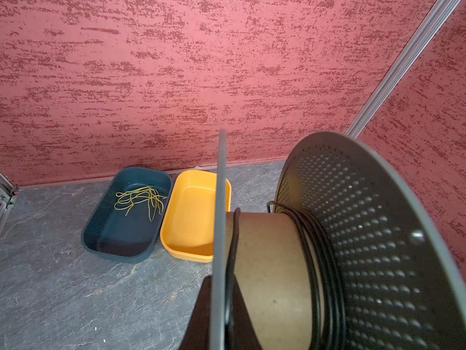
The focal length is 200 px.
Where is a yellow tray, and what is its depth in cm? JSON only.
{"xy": [187, 229], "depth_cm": 55.1}
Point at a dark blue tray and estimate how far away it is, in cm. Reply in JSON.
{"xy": [119, 237], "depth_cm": 50.7}
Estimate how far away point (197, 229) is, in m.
0.55
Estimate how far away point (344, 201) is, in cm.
10.8
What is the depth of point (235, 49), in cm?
46.3
